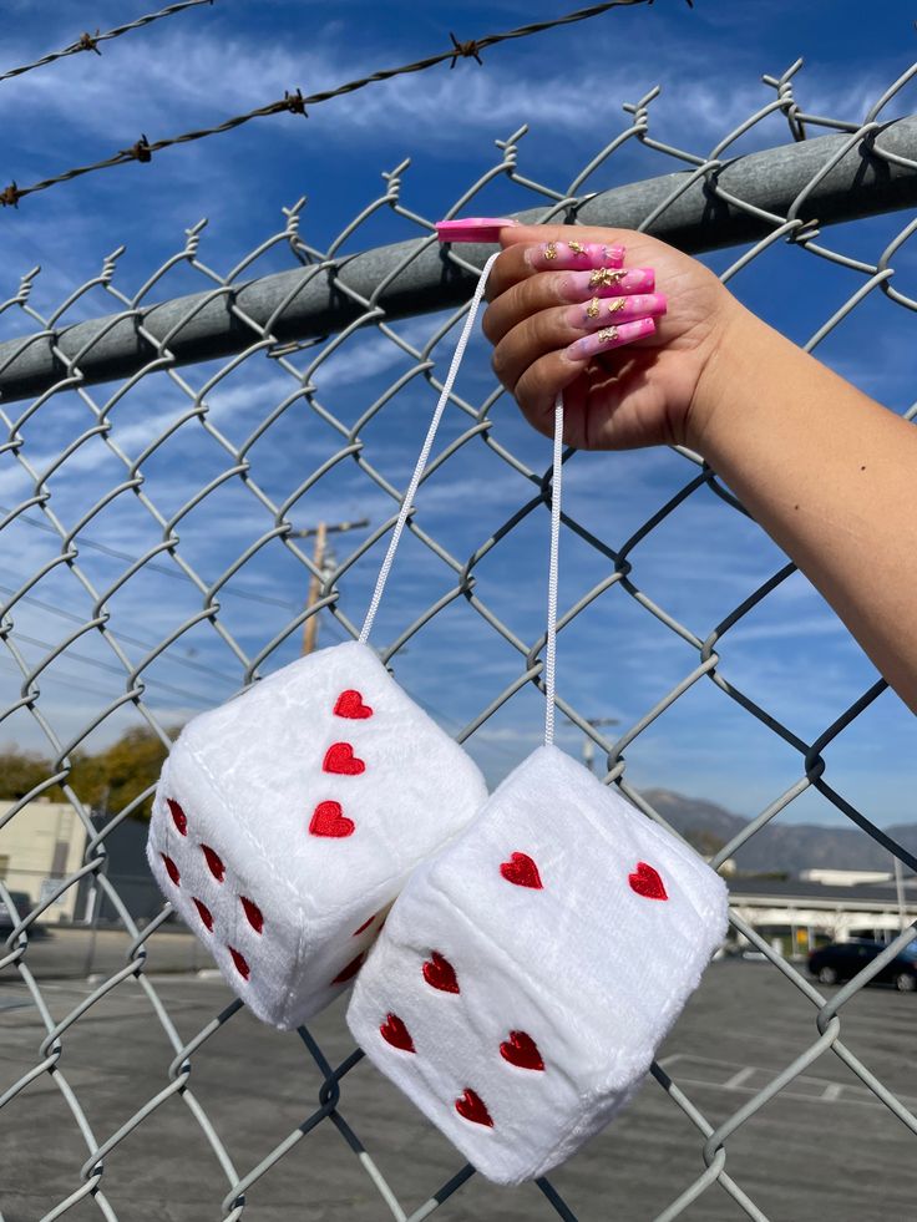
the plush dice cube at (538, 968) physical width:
84mm
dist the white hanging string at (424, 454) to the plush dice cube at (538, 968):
184mm
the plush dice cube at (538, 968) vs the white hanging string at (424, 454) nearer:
the plush dice cube
